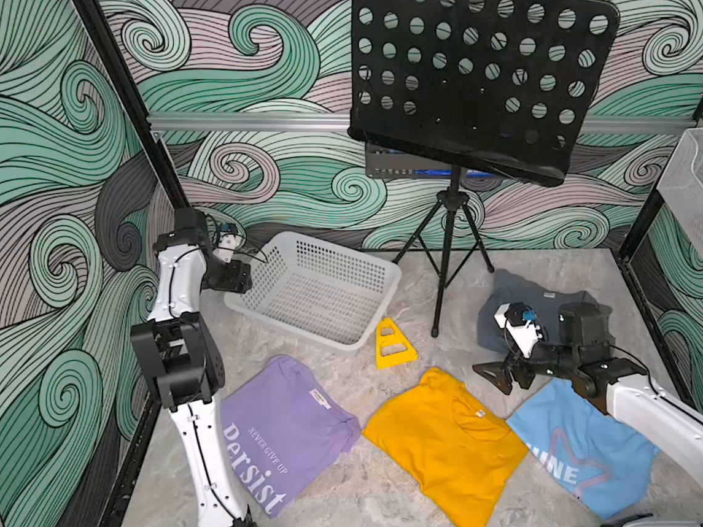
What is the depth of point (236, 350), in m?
1.029
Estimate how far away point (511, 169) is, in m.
0.778
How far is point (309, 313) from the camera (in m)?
1.090
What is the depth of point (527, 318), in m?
0.730
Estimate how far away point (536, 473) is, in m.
0.856
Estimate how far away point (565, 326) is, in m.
0.704
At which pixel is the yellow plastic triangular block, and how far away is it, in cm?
(393, 349), 102.6 cm
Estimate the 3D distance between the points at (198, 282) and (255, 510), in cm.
42.5
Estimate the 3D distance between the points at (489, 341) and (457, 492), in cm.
34.7
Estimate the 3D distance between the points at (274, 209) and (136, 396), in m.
0.547
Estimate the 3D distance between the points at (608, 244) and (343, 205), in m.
0.753
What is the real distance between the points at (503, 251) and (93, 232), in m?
0.966
